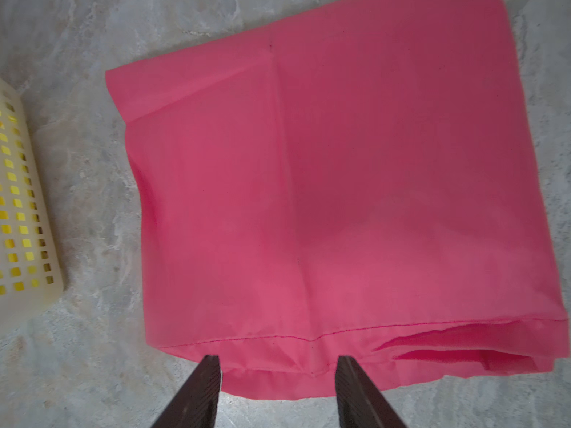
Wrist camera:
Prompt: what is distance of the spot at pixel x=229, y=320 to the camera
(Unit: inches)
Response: About 7.1 inches

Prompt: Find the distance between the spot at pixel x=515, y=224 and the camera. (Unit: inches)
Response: About 5.8 inches

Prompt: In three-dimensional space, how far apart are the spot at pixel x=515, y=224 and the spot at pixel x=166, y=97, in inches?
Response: About 9.7 inches

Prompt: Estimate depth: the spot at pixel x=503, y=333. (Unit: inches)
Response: About 5.7 inches

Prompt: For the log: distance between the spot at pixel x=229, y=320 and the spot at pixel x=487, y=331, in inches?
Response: About 6.5 inches

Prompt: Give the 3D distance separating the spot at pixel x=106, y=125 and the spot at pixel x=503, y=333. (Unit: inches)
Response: About 13.3 inches

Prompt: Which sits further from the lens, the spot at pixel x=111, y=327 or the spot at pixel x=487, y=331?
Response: The spot at pixel x=111, y=327

